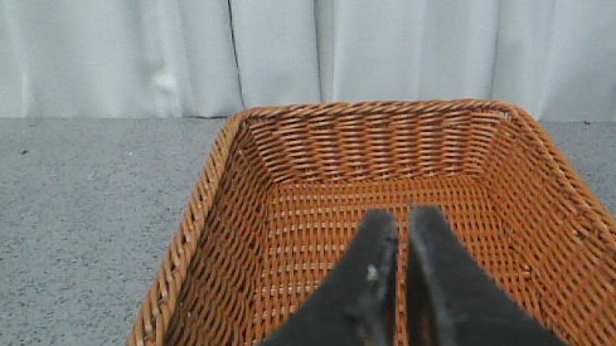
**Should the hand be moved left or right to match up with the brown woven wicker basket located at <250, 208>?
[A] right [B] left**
B

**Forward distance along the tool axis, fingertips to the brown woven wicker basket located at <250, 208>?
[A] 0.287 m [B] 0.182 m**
A

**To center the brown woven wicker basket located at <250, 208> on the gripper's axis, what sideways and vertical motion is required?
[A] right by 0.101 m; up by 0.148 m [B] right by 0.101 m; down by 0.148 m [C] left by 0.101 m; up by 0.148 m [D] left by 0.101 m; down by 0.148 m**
D

